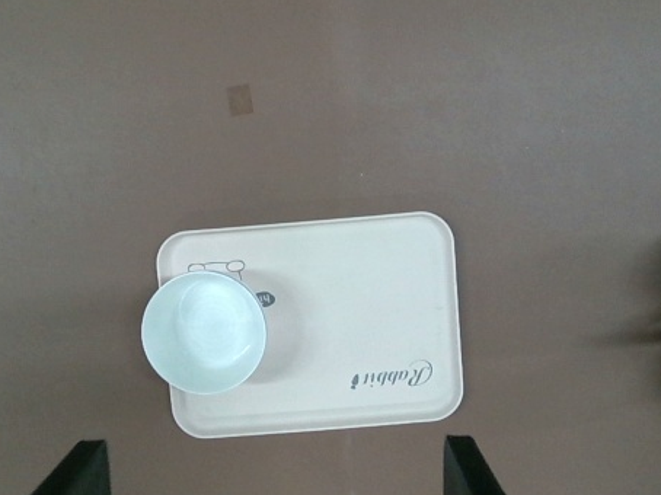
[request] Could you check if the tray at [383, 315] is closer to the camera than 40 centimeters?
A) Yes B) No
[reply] B)
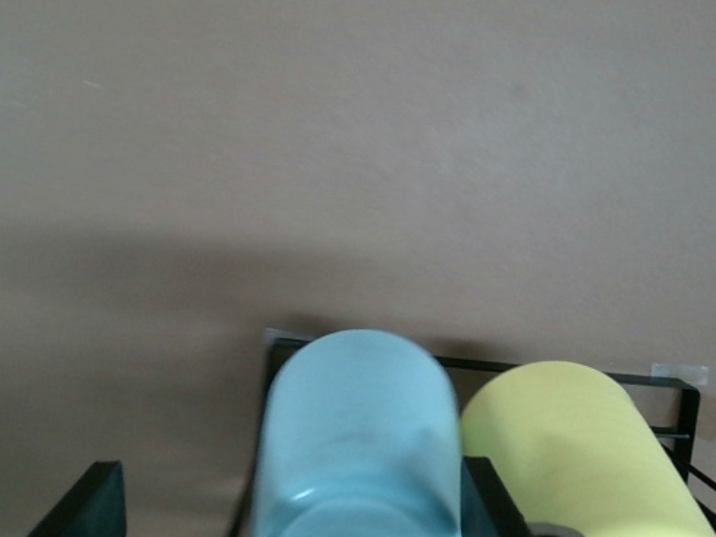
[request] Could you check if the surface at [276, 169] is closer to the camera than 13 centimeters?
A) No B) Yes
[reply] A)
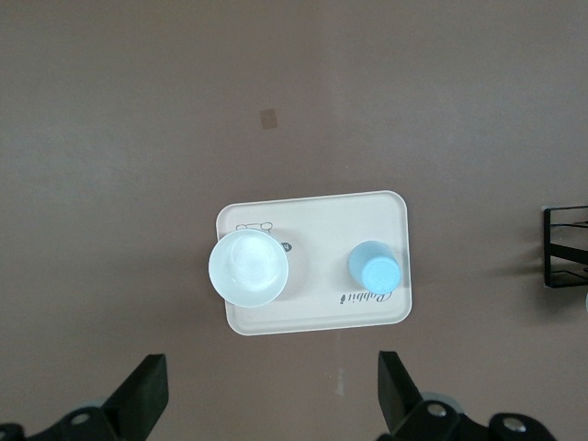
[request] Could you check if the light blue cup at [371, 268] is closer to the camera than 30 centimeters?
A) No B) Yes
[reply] A)
